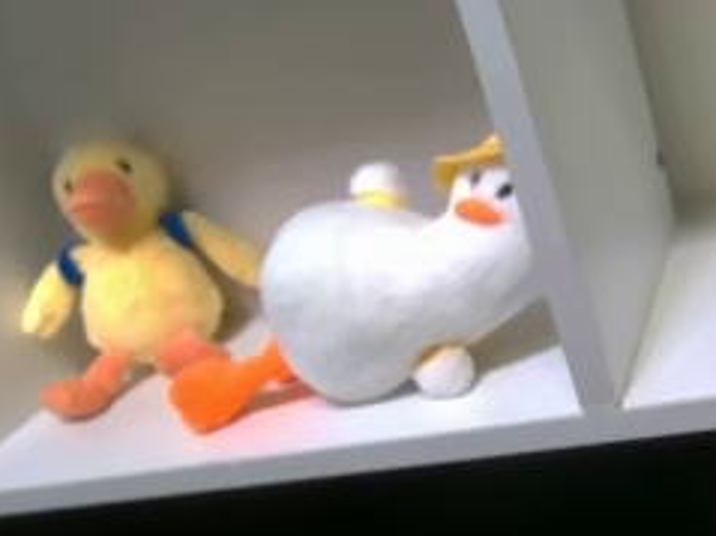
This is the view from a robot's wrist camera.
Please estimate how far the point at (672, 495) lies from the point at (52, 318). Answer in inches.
12.2 in.
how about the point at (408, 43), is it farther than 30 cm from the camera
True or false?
True.
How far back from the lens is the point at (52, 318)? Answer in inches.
20.2 in.
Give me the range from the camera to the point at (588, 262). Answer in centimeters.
30.8 cm.
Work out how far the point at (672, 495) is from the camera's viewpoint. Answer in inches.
15.7 in.
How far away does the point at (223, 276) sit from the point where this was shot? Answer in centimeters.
52.9 cm.
